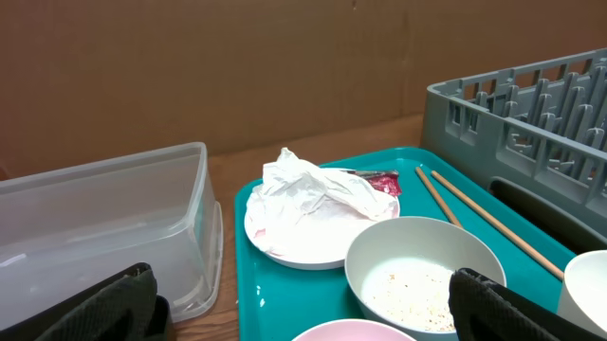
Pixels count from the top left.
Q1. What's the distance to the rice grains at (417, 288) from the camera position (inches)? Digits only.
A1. 10.6

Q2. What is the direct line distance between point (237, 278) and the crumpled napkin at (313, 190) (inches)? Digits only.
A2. 4.7

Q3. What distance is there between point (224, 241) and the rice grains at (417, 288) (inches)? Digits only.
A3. 9.0

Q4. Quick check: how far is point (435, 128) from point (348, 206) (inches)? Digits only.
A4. 8.8

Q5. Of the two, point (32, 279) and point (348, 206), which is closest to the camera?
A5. point (32, 279)

